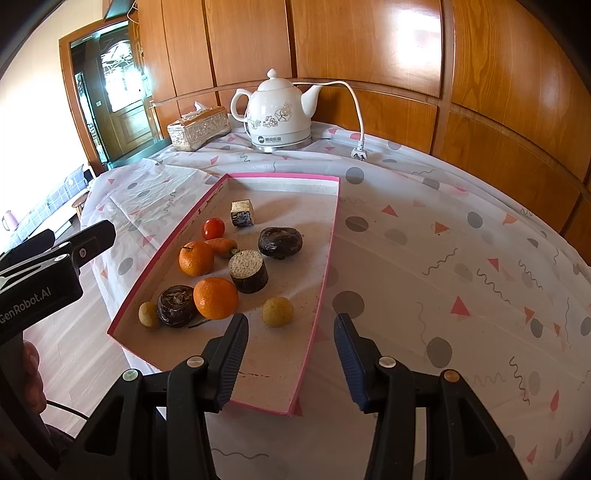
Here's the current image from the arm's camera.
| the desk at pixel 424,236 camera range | 11 inches. |
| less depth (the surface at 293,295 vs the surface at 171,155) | The surface at 293,295. |
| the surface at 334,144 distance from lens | 19 inches. |
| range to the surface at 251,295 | 9 inches. |
